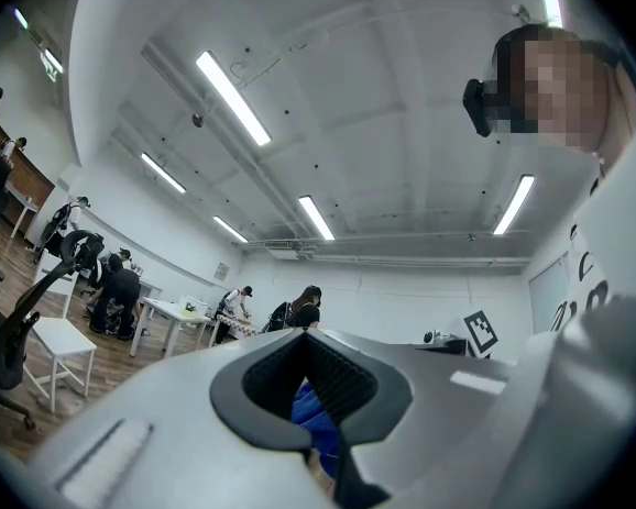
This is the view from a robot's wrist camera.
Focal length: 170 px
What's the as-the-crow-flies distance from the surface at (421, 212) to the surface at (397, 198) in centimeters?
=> ~74 cm
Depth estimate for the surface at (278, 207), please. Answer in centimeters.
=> ~366 cm
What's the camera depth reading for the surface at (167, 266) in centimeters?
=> ~362 cm
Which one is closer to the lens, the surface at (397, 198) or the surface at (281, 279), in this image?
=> the surface at (397, 198)
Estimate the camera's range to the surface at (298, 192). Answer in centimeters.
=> ~351 cm
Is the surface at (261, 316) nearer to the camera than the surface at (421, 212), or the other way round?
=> the surface at (421, 212)
